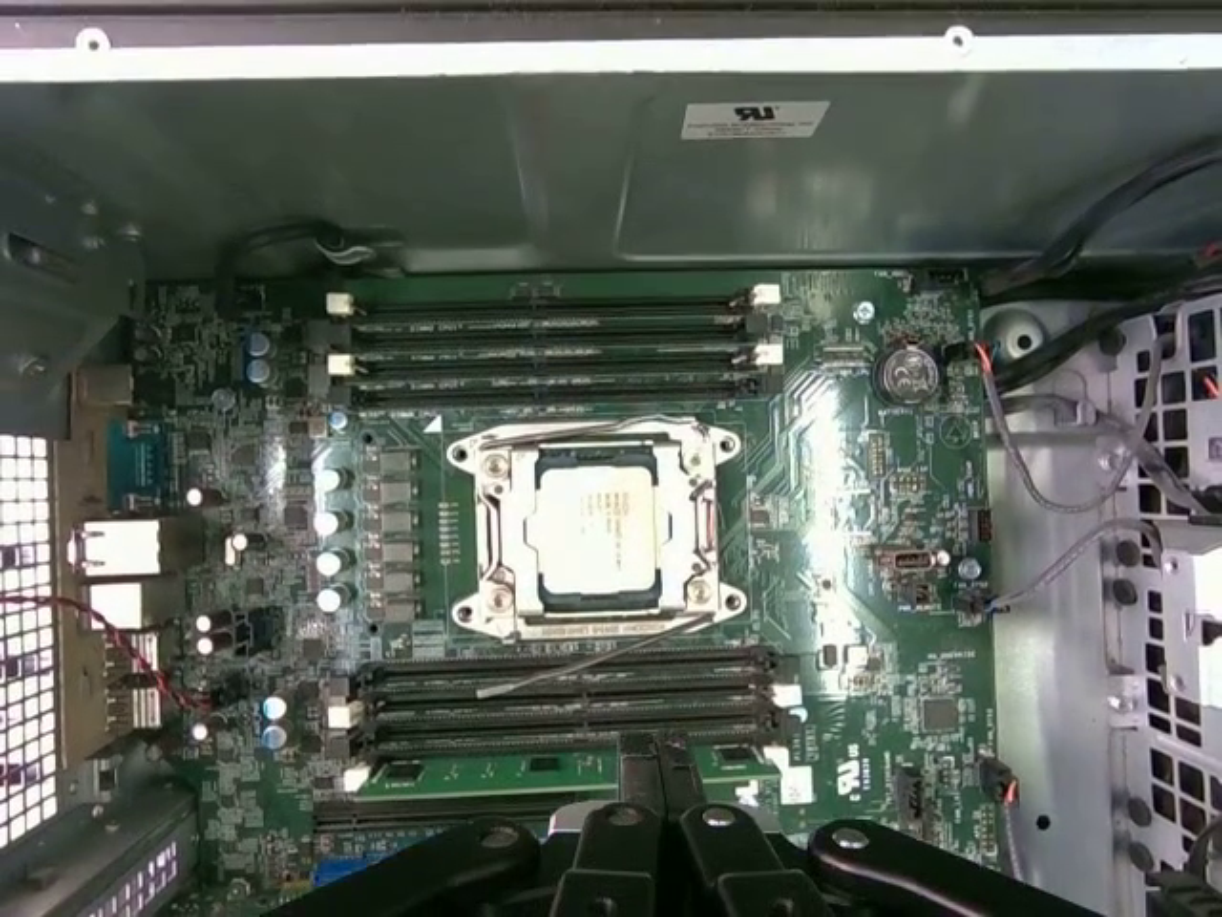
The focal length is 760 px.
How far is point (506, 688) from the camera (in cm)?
26.1
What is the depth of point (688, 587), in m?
0.262
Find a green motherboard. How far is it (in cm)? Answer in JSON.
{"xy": [464, 486], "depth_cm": 26.5}
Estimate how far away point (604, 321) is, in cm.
26.7
